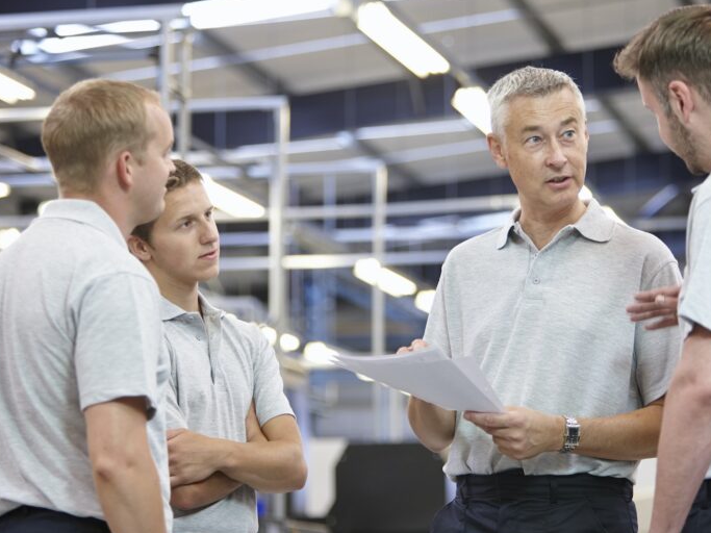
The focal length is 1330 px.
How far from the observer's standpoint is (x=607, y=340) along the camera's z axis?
2431 mm

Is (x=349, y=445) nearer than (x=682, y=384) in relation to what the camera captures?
No

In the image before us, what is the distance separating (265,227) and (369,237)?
2.92 meters

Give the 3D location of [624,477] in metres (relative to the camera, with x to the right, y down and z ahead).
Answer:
(0.50, 0.39, 2.43)

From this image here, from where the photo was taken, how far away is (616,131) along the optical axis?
1638 cm

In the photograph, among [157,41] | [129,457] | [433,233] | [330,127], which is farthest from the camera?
[433,233]

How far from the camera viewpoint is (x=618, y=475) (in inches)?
94.9

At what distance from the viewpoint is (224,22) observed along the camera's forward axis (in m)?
7.95

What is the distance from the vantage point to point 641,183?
16922mm

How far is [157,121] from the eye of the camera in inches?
85.3

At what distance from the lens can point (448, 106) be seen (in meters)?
12.4

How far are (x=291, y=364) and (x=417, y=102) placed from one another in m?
3.51

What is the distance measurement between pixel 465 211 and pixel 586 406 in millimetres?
16179

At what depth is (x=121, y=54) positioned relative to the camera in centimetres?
659

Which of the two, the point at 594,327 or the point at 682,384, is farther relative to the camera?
the point at 594,327

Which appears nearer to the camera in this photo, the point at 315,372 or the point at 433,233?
the point at 433,233

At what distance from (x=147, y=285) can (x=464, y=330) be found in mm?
769

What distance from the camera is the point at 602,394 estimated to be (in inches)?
95.1

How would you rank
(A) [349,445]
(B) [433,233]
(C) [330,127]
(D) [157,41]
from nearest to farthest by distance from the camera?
(D) [157,41]
(A) [349,445]
(C) [330,127]
(B) [433,233]

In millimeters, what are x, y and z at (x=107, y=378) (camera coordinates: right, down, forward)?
(-361, 164, 1955)

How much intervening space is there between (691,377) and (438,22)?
1063 centimetres

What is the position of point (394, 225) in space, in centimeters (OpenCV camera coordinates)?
(53, -57, 1828)

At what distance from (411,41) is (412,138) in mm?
8124
